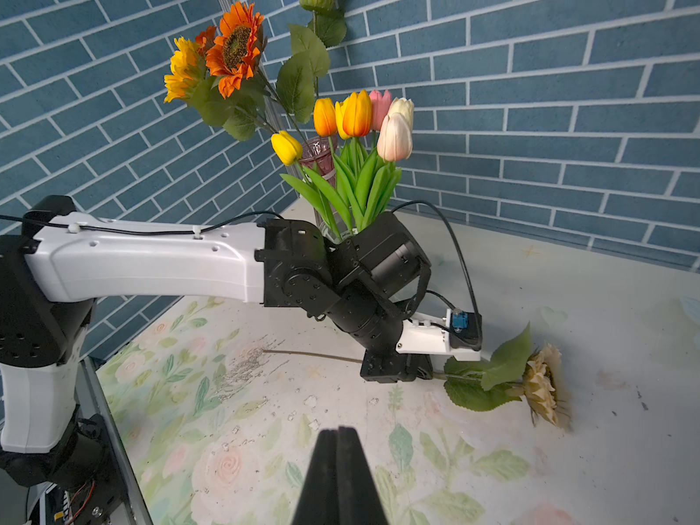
I'm wondering how far the cream sunflower at pixel column 542, row 386 is from the counter at pixel column 587, row 290.
[A] 22.2 centimetres [B] 32.4 centimetres
A
how about the counter at pixel column 587, row 290, is it farther than 20 centimetres from the camera
[A] Yes [B] No
A
Is the cream sunflower at pixel column 542, row 386 in excess of 60 centimetres from the lens?
[A] Yes [B] No
B
Let me know the depth of the spot at column 572, row 432.
[A] 17.8 centimetres [B] 8.9 centimetres [C] 71.2 centimetres [D] 35.6 centimetres
D
How far would I have to move to get from the spot at column 68, row 187 to the spot at column 547, row 351 in a straight line?
[A] 308.7 centimetres [B] 163.5 centimetres [C] 86.6 centimetres [D] 583.1 centimetres
C
Along the viewing direction, how far away is the spot at column 458, row 96?
[A] 37.1 centimetres [B] 53.2 centimetres
B
Determine whether the spot at column 68, row 187 is positioned farther from the camera than the spot at column 598, row 363.
[A] Yes [B] No
A
